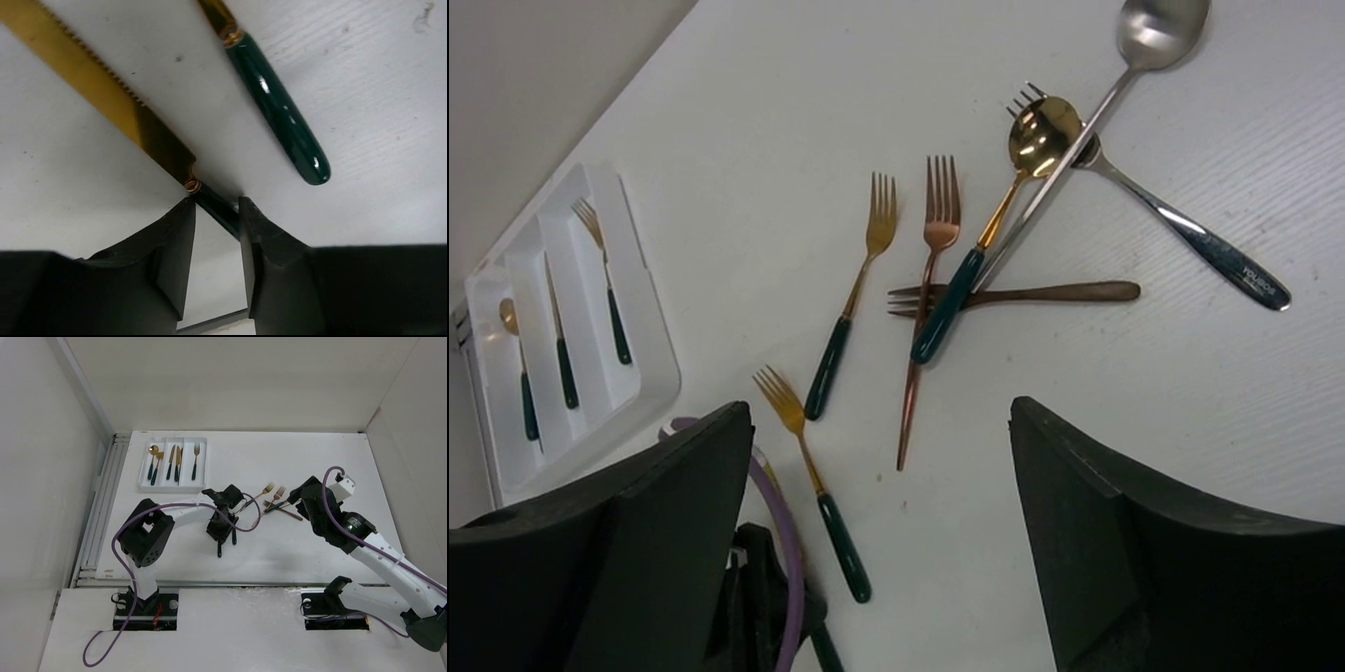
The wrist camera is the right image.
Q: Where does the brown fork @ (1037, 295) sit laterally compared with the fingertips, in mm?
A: right 91 millimetres
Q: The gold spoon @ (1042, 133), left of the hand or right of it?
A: right
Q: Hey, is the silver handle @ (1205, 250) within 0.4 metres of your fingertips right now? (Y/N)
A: Y
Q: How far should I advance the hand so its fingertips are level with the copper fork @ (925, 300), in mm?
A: approximately 181 millimetres
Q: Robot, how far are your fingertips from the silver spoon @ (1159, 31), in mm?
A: approximately 284 millimetres
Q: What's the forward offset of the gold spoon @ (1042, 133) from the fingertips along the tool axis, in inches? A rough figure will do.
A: approximately 9 inches
